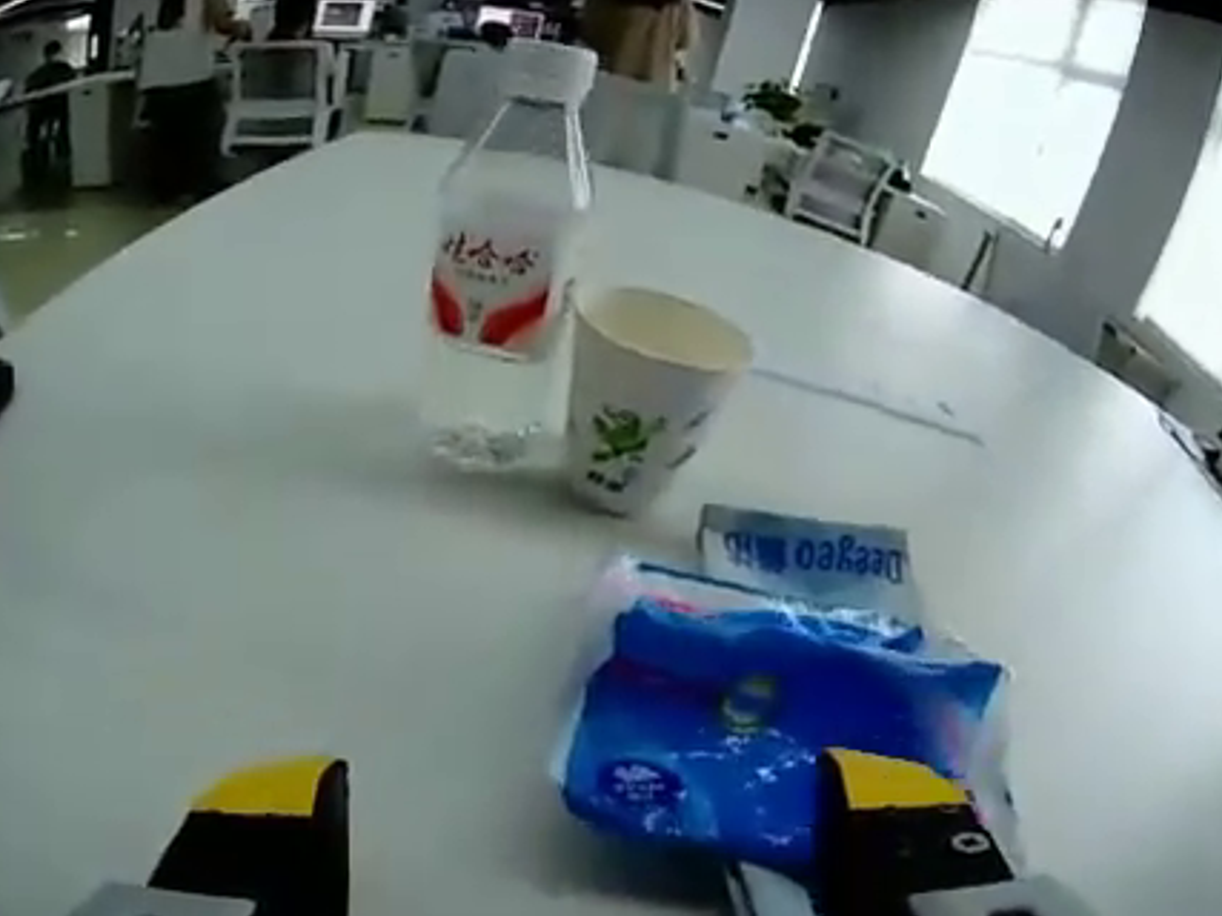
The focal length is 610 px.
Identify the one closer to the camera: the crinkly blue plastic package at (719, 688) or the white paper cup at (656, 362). The crinkly blue plastic package
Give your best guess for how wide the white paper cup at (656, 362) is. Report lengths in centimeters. 5.5cm
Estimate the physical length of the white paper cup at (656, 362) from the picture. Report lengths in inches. 3.5in
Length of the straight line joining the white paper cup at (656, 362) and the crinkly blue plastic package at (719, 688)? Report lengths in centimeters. 10.9cm
